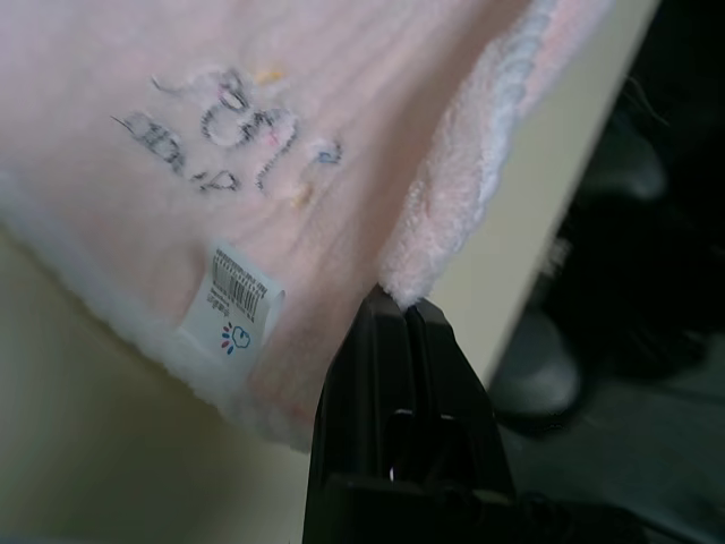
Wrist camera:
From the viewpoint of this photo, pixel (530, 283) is 20.1 cm away.
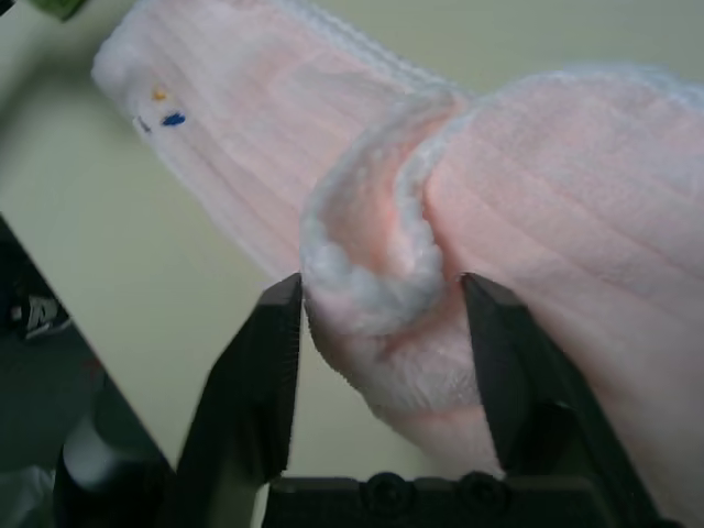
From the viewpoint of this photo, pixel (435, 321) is 12.9 cm away.
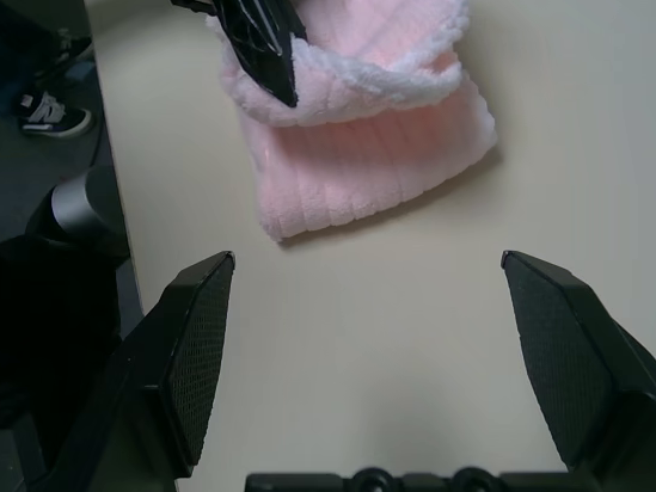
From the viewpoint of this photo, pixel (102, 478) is 6.7 cm away.
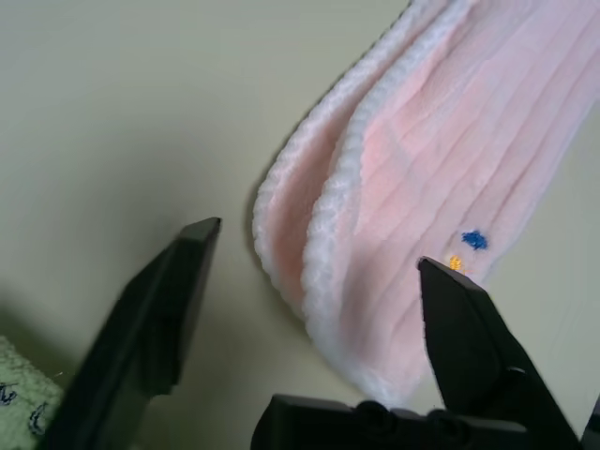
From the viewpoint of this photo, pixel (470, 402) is 9.0 cm away.
